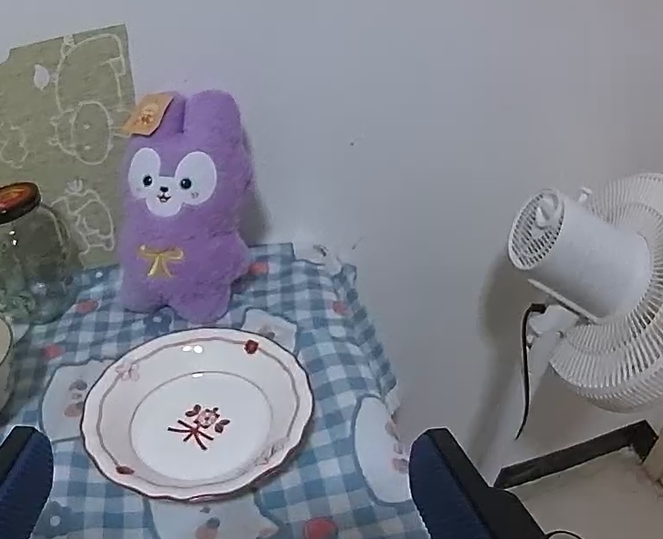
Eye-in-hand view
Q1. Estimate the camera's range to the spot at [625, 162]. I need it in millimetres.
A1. 731

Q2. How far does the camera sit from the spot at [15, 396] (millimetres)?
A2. 426

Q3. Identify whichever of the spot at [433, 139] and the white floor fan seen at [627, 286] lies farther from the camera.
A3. spot at [433, 139]

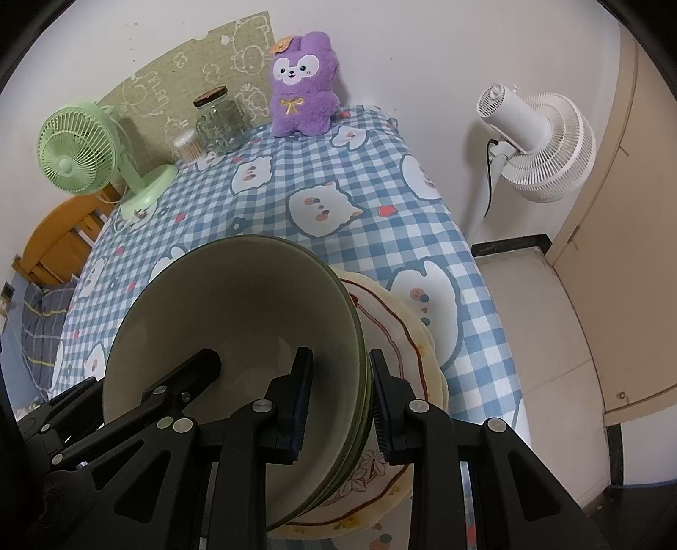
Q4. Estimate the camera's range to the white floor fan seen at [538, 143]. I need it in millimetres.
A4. 353

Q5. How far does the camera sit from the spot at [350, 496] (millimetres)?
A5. 116

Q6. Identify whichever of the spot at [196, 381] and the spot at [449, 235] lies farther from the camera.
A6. spot at [449, 235]

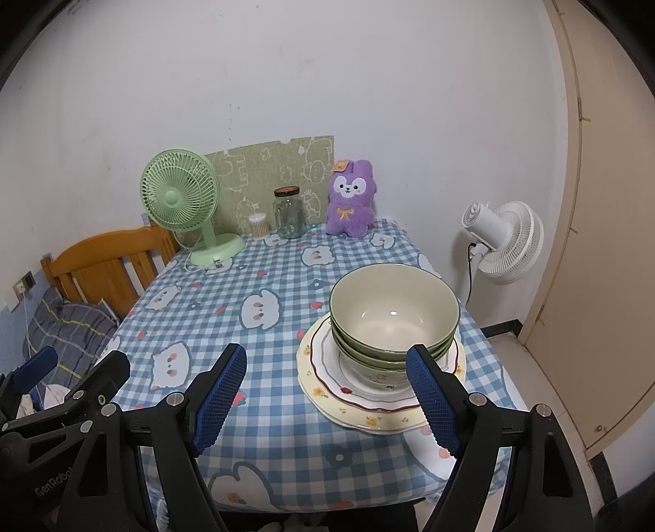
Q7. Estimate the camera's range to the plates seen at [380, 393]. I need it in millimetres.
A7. 241

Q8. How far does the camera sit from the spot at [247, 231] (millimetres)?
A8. 784

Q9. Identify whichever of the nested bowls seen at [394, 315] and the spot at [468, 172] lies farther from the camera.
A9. spot at [468, 172]

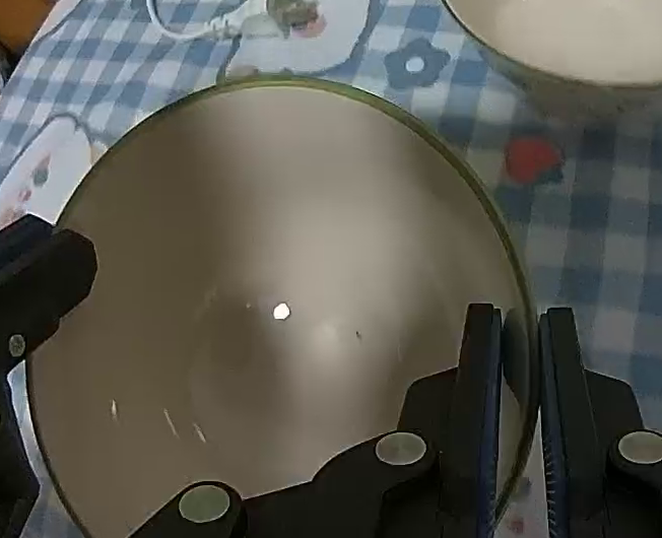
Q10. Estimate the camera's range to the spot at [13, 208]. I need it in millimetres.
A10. 311

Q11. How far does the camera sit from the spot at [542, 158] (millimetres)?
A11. 228

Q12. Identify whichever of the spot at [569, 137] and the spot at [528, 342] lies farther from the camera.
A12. spot at [569, 137]

